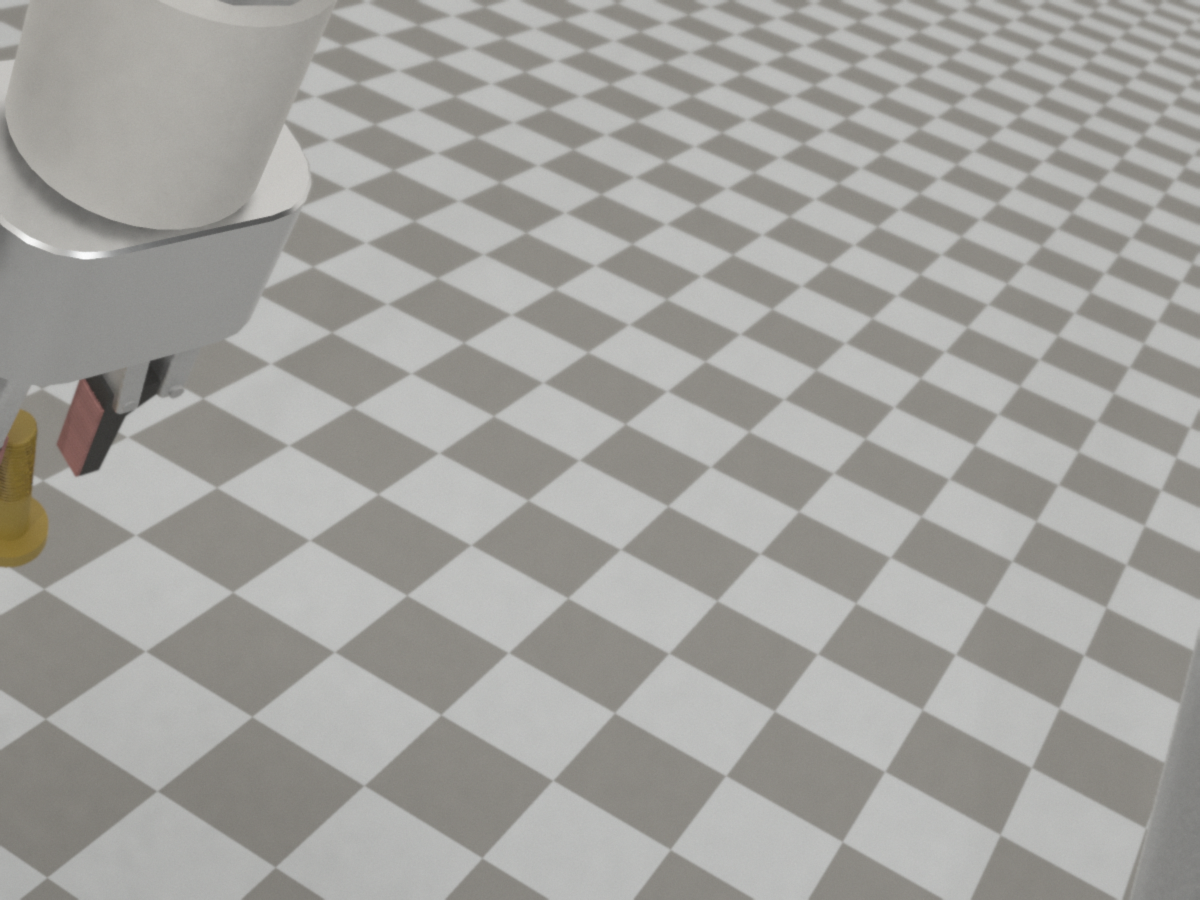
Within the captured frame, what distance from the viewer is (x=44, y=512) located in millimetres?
492

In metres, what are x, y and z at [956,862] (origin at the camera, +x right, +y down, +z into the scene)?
(0.134, 0.155, 0.602)

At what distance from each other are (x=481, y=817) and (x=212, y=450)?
23.1cm

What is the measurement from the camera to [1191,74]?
1.75m

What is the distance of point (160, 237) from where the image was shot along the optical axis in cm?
35.1

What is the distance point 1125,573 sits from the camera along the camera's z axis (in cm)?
81.3

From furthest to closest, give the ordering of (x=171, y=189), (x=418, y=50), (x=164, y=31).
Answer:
(x=418, y=50) > (x=171, y=189) > (x=164, y=31)

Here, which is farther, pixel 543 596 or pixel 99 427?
pixel 543 596

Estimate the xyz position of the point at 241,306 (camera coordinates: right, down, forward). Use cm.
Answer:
(-8.8, -3.5, 39.6)

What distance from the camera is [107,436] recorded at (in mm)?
463

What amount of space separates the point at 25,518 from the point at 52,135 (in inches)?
7.01

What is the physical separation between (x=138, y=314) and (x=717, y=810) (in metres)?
0.32

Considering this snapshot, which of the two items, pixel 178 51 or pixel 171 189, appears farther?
pixel 171 189

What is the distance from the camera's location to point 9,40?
102.3 centimetres

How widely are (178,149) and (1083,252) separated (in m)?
0.98

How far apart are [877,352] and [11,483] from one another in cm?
60.6

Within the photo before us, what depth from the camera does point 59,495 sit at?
0.65 m

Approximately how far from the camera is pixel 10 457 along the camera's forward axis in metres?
0.44

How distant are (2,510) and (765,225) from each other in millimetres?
697

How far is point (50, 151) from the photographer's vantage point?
1.101 ft

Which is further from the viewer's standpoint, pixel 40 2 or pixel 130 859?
pixel 130 859

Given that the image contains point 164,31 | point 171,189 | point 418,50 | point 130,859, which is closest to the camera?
point 164,31

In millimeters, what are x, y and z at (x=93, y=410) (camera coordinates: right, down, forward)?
(-142, -11, 451)
